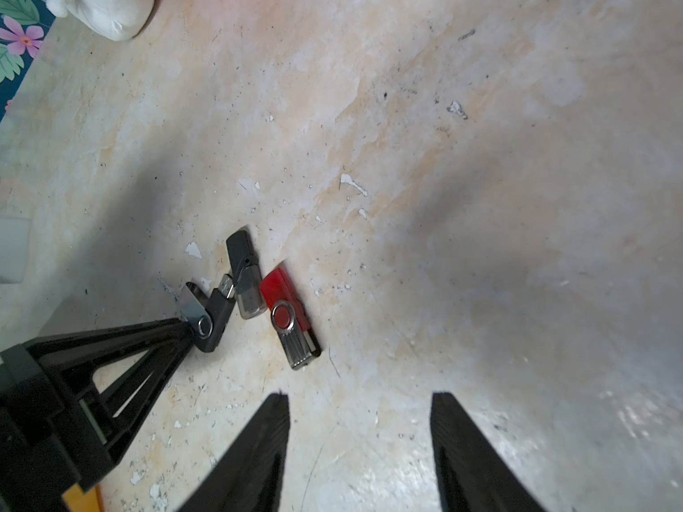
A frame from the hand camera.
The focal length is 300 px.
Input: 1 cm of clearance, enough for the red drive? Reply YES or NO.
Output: NO
